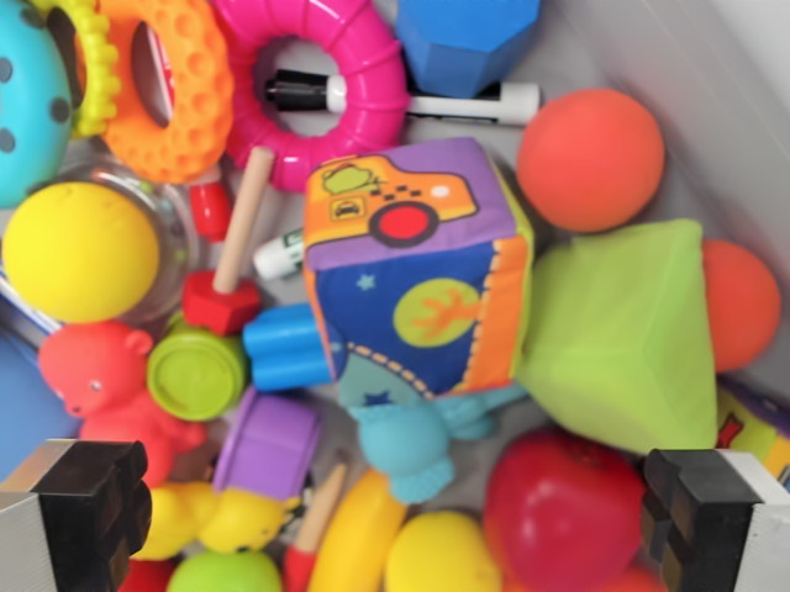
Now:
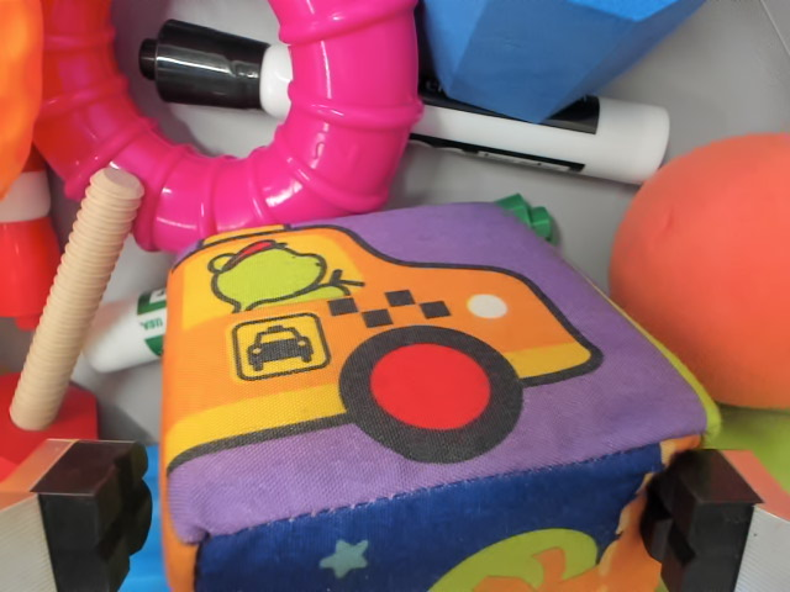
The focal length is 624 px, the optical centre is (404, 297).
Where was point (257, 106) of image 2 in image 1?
[325, 108]
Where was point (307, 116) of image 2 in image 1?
[355, 109]
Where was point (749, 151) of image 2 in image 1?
[568, 100]
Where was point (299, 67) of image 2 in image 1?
[350, 86]
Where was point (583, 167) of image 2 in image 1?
[497, 119]
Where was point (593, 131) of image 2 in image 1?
[498, 99]
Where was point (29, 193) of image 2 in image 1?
[213, 167]
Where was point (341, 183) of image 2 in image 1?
[374, 139]
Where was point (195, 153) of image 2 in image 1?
[298, 136]
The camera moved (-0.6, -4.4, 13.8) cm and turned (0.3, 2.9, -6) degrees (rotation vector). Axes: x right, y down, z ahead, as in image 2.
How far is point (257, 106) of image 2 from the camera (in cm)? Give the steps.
Same point in image 1: (325, 108)
Lens distortion: small
Without the rotation = (325, 108) rotated by (-0.3, -2.9, 6) degrees = (313, 101)
Shift in x = 313 − 257 = 56 px
Pixels from centre = 313 − 404 = -91 px
Depth = (focal length × move right − pixels from centre × move ahead) ÷ shift = (624 × (-0.6) − (-91) × 13.8) ÷ 56 = (-374.4 − (-1255.8)) ÷ 56 = 881.4 ÷ 56 = 15.7 cm
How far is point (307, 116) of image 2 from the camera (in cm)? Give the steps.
Same point in image 1: (355, 109)
Lens distortion: small
Without the rotation = (355, 109) rotated by (-0.3, -2.9, 6) degrees = (343, 106)
Shift in x = 343 − 307 = 36 px
Pixels from centre = 343 − 404 = -61 px
Depth = (focal length × move right − pixels from centre × move ahead) ÷ shift = (624 × (-0.6) − (-61) × 13.8) ÷ 36 = (-374.4 − (-841.8)) ÷ 36 = 467.4 ÷ 36 = 13.0 cm
